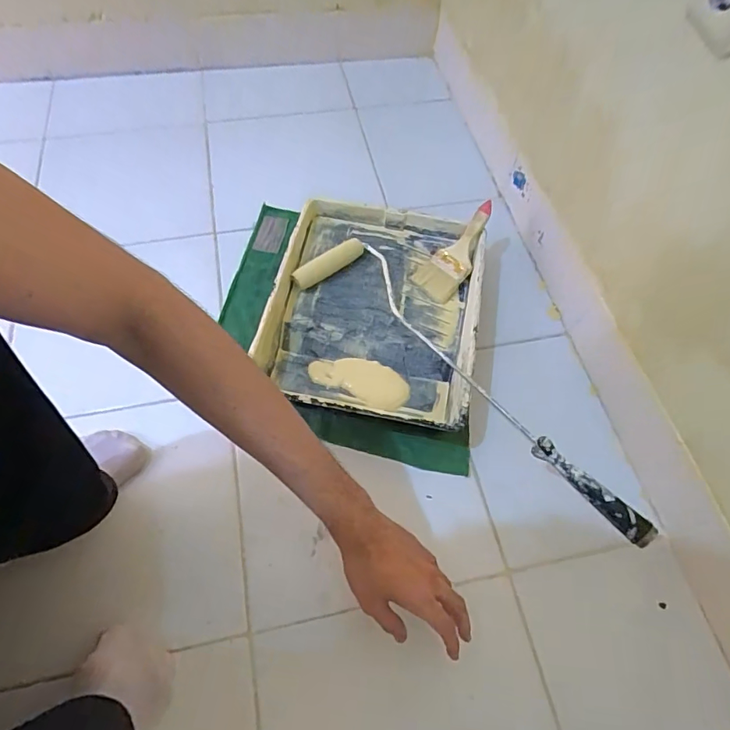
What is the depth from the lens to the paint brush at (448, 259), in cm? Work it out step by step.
Opposite edges: (491, 202), (412, 281)
Actual span across the view ≈ 16.6 cm
Apparent span = √((491 - 412)² + (281 - 202)²) = 112 px
Focal length ≈ 480 px
Depth = focal length · actual span / apparent span = 480 · 16.6 / 112 = 71.1 cm
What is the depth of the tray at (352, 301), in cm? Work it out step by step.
Opposite edges: (265, 303), (476, 343)
Actual span across the view ≈ 30.7 cm
Apparent span = √((476 - 265)² + (343 - 303)²) = 215 px
Depth = focal length · actual span / apparent span = 480 · 30.7 / 215 = 68.5 cm
